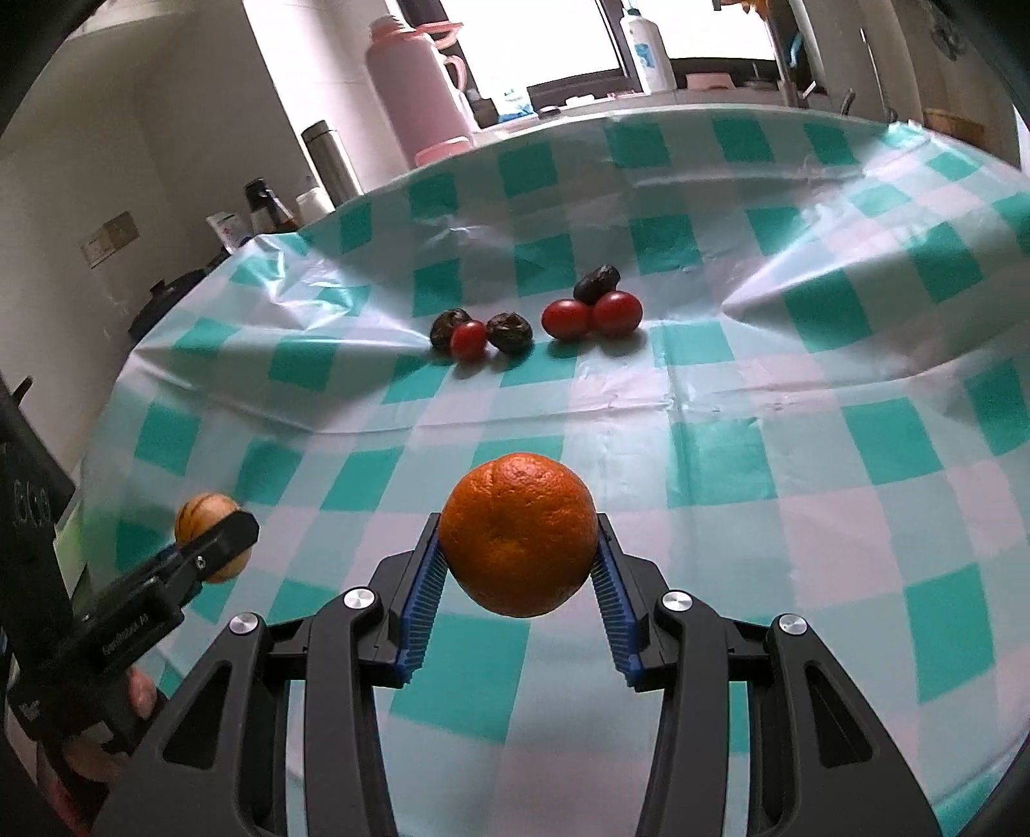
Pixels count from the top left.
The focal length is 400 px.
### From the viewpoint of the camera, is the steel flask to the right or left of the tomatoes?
left

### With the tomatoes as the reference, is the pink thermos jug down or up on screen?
up

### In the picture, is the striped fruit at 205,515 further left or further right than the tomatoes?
left

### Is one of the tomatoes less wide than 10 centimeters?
Yes.

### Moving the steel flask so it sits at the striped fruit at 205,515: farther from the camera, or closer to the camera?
closer

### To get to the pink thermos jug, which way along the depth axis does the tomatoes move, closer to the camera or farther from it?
farther

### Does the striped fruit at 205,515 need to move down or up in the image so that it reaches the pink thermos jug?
up

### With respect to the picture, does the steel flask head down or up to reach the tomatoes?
down

